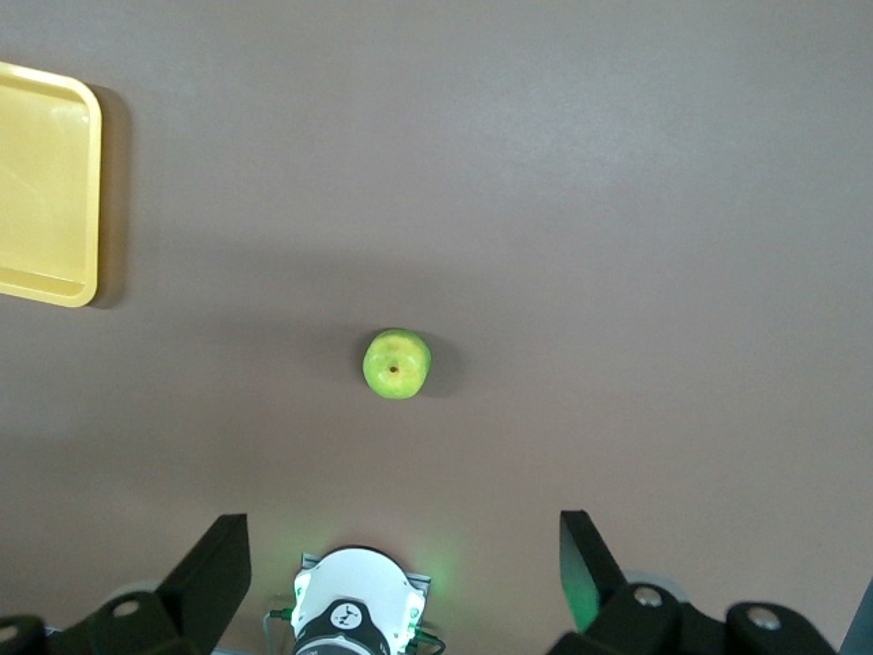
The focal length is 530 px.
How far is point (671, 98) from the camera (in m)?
0.566
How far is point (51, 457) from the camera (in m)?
0.737
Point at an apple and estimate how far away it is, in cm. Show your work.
Location: (397, 365)
Opposite edges: (380, 396), (412, 331)
Apparent span = √((412 - 380)² + (396 - 331)²) = 72 px
True span ≈ 8.4 cm
Depth = focal length × true span / apparent span = 530 × 8.4 / 72 = 61.8 cm
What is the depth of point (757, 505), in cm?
68.8
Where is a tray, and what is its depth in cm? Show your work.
Location: (41, 179)
Opposite edges: (51, 73), (51, 303)
Apparent span = 303 - 73 = 230 px
True span ≈ 26.3 cm
Depth = focal length × true span / apparent span = 530 × 26.3 / 230 = 60.6 cm
